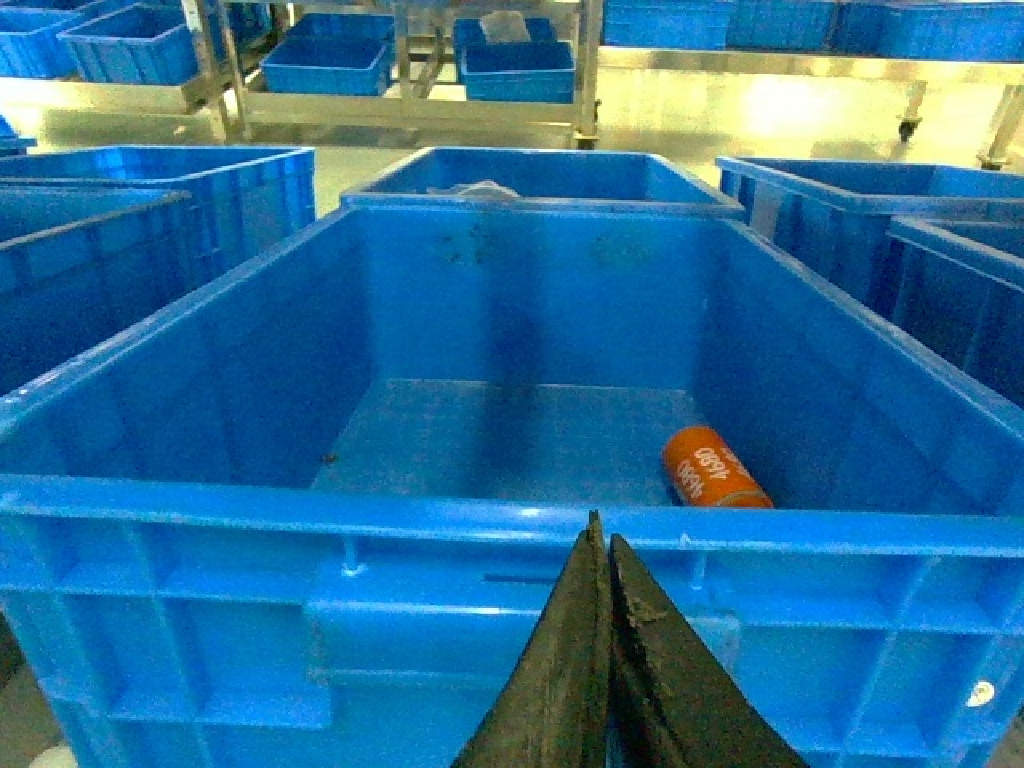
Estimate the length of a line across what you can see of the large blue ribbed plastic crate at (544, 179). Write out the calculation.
Actual size ~ 34.5 cm
Edge pixels: (379, 174), (711, 186)
Size in pixels = sqrt((711 - 379)**2 + (186 - 174)**2) = 332 px
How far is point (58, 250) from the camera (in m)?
0.414
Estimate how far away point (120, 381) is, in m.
0.231
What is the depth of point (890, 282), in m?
0.552
